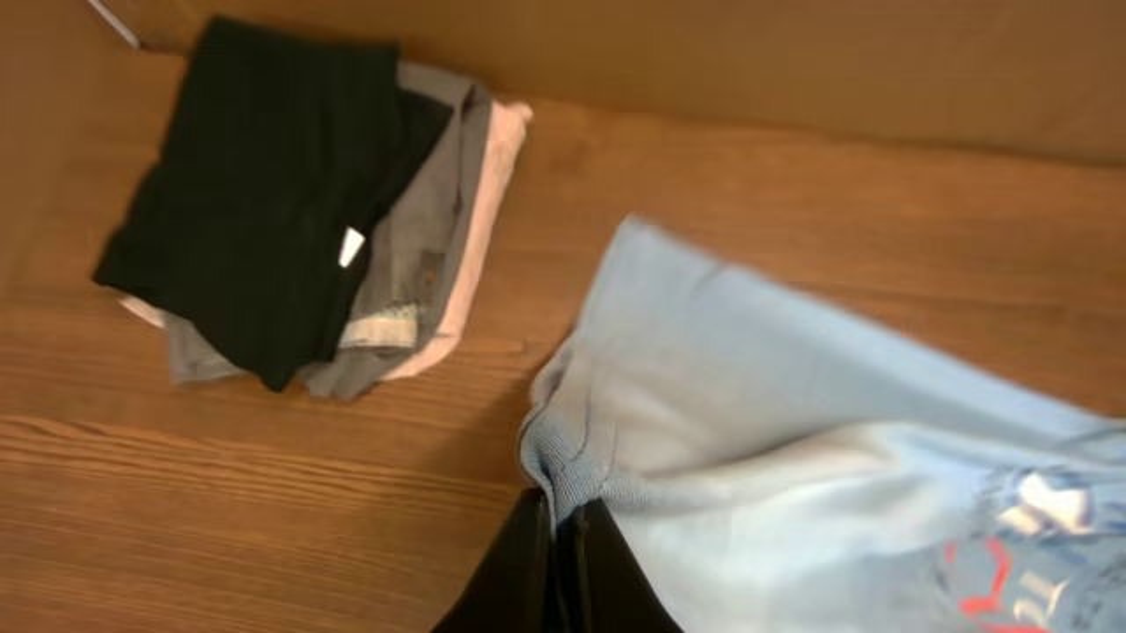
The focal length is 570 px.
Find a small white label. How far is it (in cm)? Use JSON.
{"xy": [354, 240], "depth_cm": 40.2}
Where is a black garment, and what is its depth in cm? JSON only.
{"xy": [299, 141], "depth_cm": 40.3}
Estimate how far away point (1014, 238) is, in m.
0.543
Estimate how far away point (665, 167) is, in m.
0.558
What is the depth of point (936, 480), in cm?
45.2
